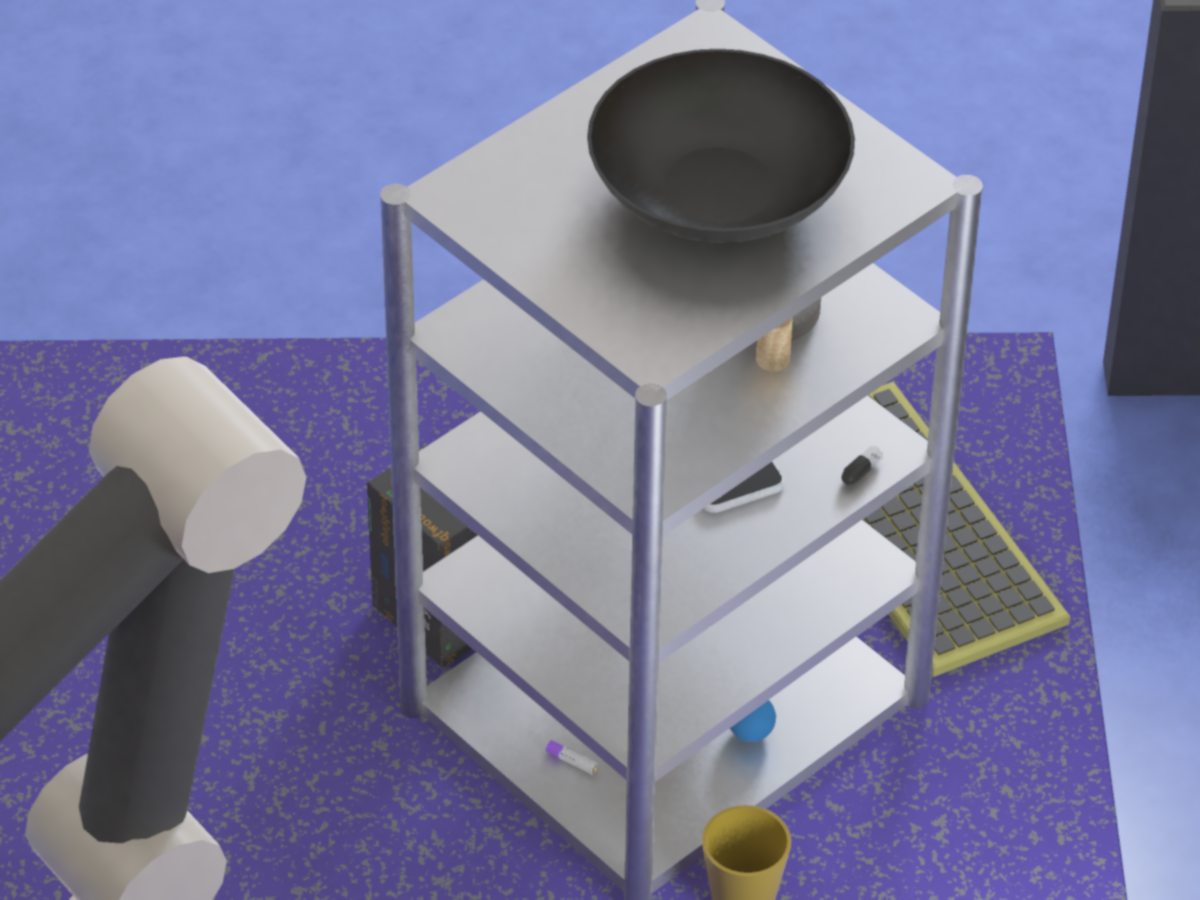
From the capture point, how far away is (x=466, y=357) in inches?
122.24

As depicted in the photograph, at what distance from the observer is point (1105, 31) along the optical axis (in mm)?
5424

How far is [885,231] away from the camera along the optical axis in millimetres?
2998

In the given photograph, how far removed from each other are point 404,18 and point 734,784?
224.5 centimetres

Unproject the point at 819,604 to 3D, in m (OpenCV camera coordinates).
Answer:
(0.173, 0.122, 3.316)

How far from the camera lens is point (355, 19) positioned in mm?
5426

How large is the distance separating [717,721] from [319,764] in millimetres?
361

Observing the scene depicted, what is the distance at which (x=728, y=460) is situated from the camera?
9.963ft

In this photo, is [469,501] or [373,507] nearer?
[469,501]

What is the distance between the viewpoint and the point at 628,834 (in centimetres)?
323.4

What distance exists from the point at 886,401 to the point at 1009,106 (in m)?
1.731

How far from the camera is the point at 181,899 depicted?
10.303ft

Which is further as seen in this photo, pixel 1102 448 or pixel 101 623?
pixel 1102 448

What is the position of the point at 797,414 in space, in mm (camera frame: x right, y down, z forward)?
(144, -26, 3069)

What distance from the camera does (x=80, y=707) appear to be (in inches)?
135.42

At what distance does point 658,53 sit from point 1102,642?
5.751 ft

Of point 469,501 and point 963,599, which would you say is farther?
point 963,599
